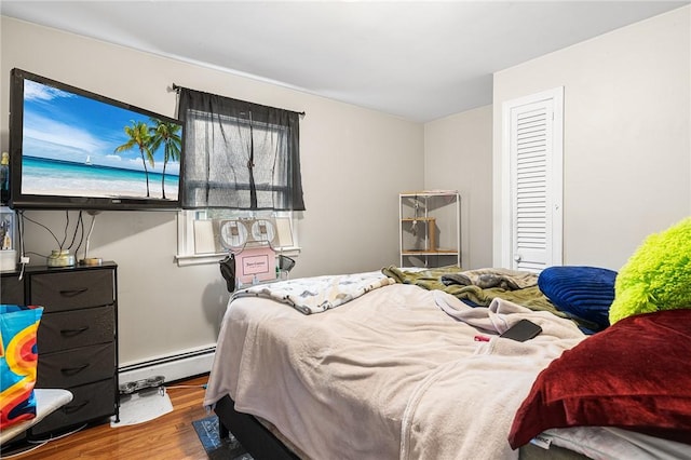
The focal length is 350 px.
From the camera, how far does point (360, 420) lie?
952mm

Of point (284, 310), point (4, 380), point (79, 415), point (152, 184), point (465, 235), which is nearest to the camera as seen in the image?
point (4, 380)

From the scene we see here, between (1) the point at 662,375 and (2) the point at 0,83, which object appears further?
(2) the point at 0,83

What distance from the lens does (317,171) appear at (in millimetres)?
3664

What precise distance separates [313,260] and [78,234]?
6.41 ft

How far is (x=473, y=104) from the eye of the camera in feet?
13.0

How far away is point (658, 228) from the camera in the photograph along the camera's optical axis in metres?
2.26

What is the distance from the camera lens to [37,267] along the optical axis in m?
2.07

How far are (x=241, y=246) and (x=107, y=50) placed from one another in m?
1.70

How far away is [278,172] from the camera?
10.9 feet

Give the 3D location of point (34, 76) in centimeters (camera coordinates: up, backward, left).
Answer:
(81, -183, 163)

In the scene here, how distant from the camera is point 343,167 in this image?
3883mm

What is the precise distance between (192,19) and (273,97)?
1145mm

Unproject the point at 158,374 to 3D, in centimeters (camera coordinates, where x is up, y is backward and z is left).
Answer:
(-110, -267, 143)

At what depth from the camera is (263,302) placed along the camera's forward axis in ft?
5.69

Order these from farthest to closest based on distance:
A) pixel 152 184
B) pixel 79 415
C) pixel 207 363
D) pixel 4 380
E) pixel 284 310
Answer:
1. pixel 207 363
2. pixel 152 184
3. pixel 79 415
4. pixel 284 310
5. pixel 4 380

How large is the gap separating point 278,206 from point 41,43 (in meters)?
1.96

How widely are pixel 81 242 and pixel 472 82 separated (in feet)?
11.4

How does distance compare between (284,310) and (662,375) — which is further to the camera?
(284,310)

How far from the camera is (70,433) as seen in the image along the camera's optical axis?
6.72 feet

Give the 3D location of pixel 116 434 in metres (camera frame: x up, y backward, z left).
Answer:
(-1.19, -2.04, 1.34)

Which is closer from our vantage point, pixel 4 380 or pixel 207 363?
pixel 4 380

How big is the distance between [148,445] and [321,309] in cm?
133
